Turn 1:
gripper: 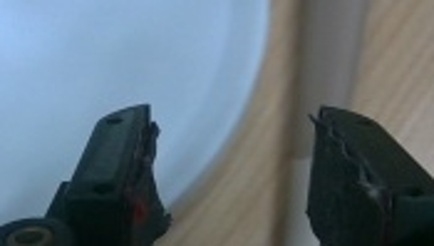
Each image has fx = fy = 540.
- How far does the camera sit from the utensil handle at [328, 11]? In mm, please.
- About 200 mm
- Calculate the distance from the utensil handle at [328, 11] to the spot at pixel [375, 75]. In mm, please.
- About 29 mm
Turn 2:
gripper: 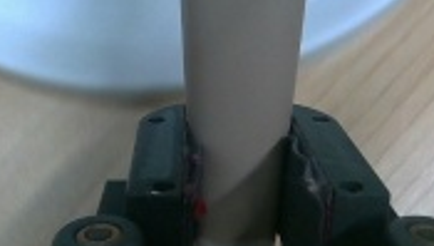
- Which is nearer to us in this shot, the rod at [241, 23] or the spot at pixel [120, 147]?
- The rod at [241, 23]
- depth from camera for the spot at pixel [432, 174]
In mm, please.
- About 146 mm
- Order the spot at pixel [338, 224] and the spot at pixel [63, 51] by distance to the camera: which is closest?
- The spot at pixel [338, 224]
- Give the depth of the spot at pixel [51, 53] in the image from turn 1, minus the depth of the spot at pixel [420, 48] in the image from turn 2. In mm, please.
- 27 mm
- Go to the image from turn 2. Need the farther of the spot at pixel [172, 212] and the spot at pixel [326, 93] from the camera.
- The spot at pixel [326, 93]
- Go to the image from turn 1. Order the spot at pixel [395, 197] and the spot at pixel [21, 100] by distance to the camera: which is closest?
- The spot at pixel [395, 197]
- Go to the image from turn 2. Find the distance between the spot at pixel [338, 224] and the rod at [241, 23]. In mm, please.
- About 31 mm
